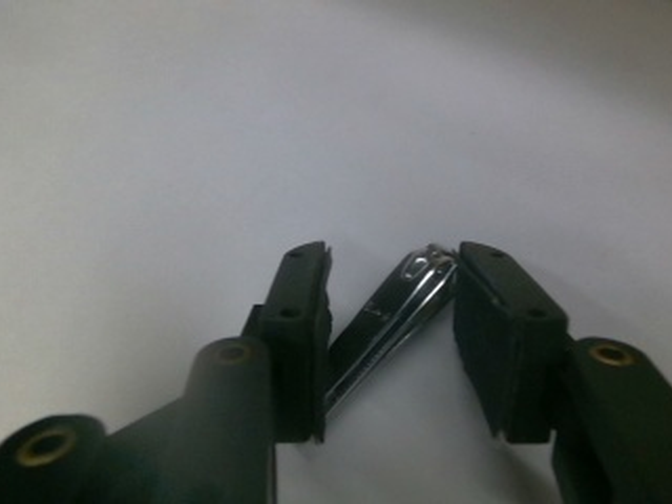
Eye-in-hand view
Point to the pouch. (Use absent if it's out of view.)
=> absent
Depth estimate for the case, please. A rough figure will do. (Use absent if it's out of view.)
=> absent
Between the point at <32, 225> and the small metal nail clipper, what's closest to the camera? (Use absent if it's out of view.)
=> The small metal nail clipper
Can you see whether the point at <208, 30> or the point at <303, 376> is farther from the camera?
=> The point at <208, 30>
